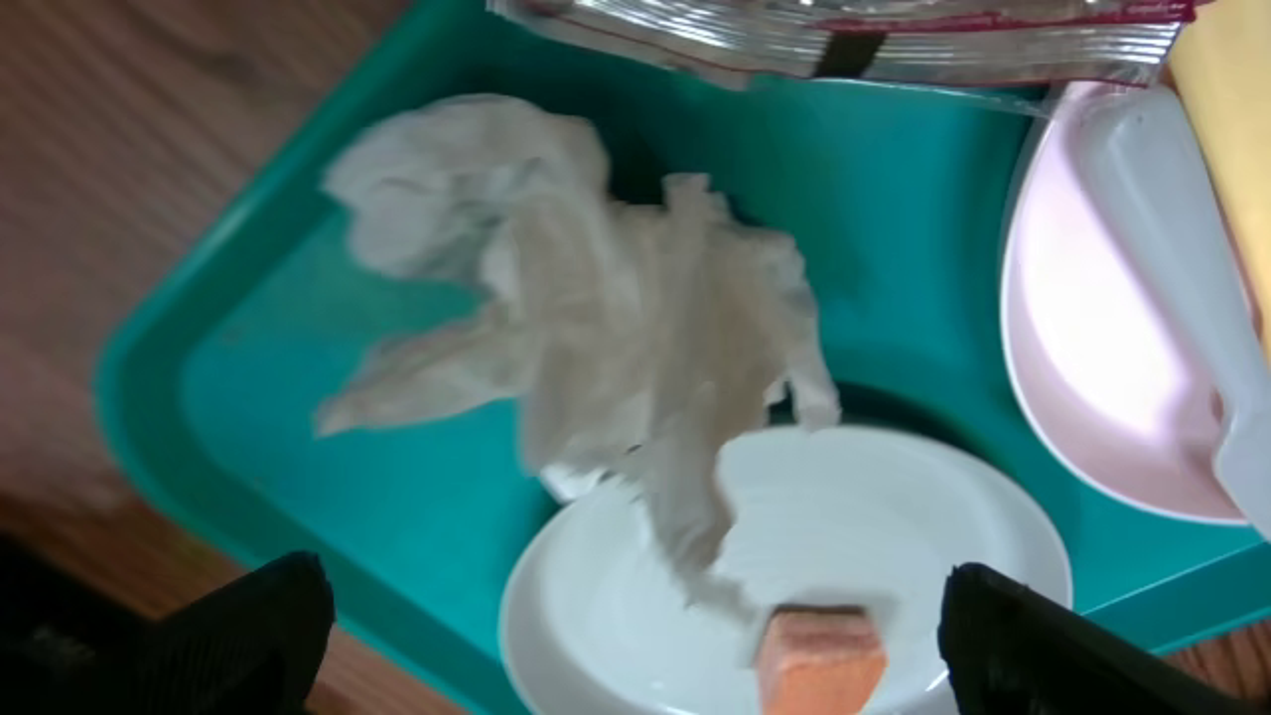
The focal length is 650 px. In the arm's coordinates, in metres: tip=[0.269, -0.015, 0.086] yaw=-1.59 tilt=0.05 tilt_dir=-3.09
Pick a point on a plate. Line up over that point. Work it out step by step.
Plate: pixel (870, 507)
Going straight down, the gripper lands at: (632, 426)
Error right in the picture: about 0.076 m
Error up in the picture: about -0.065 m
Picture right, in the arm's axes = (cos(yaw), sin(yaw)) = (cos(-1.59), sin(-1.59)) = (-0.019, -1.000)
Picture up, in the arm's axes = (-sin(yaw), cos(yaw)) = (1.000, -0.019)
Move = error right * picture right + error up * picture up = 0.076 * (-0.019, -1.000) + (-0.065) * (1.000, -0.019) = (-0.066, -0.075) m
New position = tip + move = (0.269, -0.015) + (-0.066, -0.075) = (0.203, -0.090) m
Distance to move = sqrt((-0.066)^2 + (-0.075)^2) = 0.100 m
Already lined up (within 0.02 m)? 0.100 >= 0.02, so no
